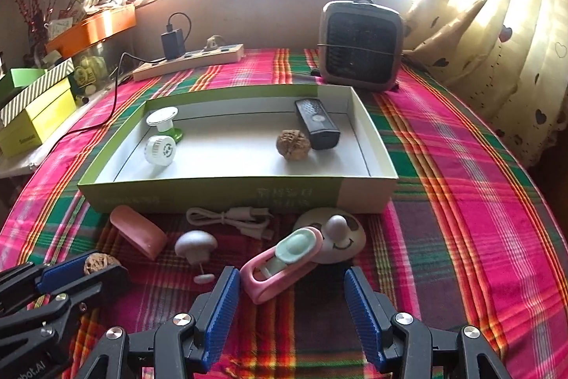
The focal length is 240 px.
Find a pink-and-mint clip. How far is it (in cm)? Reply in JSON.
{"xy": [275, 269], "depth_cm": 11.9}
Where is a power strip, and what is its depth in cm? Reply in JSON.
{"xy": [221, 55], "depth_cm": 39.4}
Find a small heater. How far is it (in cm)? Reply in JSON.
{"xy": [360, 46], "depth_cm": 25.8}
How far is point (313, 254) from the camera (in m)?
0.12
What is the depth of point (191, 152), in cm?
21.0
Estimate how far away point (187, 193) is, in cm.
14.4
